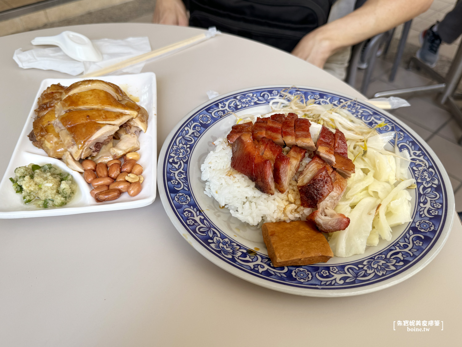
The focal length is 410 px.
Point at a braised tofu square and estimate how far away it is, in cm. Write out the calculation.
Pixel: (295, 244)
Edges: (263, 236), (332, 253)
Apparent size = sqrt((332 - 263)^2 + (253 - 236)^2) = 71 px
Real size ≈ 5.5 cm
Distance from the camera = focal length * real size / apparent size = 410 * 5.5 / 71 = 31.8 cm
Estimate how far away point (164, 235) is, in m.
0.35
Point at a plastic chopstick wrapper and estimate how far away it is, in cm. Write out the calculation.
Pixel: (157, 52)
Edges: (82, 76), (220, 32)
Apparent size = sqrt((220 - 82)^2 + (76 - 32)^2) = 145 px
Real size ≈ 19.2 cm
Distance from the camera = focal length * real size / apparent size = 410 * 19.2 / 145 = 54.3 cm
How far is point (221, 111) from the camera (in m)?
0.44
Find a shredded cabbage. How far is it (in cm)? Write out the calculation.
Pixel: (368, 180)
Edges: (330, 105), (389, 239)
Apparent size = sqrt((389 - 330)^2 + (239 - 105)^2) = 146 px
Real size ≈ 13.6 cm
Distance from the camera = focal length * real size / apparent size = 410 * 13.6 / 146 = 38.2 cm
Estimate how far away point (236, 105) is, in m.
0.45
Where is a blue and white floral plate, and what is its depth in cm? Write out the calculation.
Pixel: (247, 238)
Edges: (157, 174), (446, 236)
Apparent size = sqrt((446 - 157)^2 + (236 - 174)^2) = 296 px
Real size ≈ 24.6 cm
Distance from the camera = focal length * real size / apparent size = 410 * 24.6 / 296 = 34.1 cm
